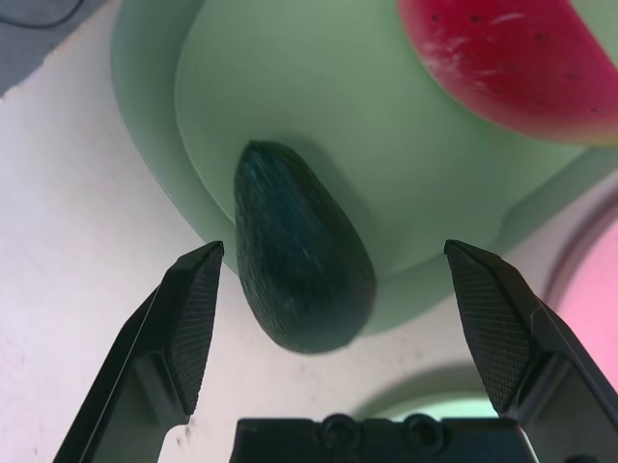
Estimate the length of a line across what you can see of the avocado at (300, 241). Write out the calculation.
Physical size: about 5.0 cm
Edge pixels: (238, 271), (348, 220)
Apparent size = sqrt((348 - 238)^2 + (271 - 220)^2) = 121 px
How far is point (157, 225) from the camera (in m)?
0.189
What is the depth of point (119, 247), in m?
0.189
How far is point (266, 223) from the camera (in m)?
0.145
